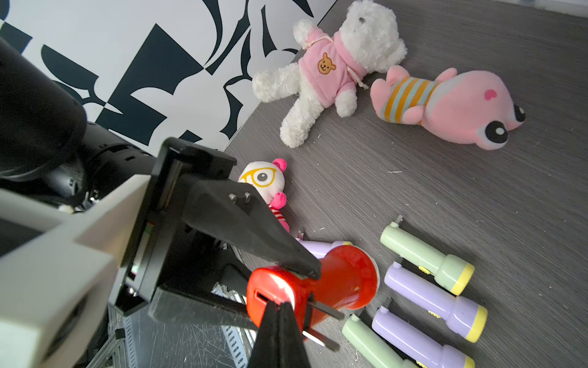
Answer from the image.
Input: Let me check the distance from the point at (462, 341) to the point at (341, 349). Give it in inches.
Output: 7.1 in.
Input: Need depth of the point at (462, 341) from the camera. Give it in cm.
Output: 31.6 cm.
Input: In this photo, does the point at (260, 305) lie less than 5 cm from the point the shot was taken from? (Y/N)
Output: N.
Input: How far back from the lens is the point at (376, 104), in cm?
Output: 41.2 cm.
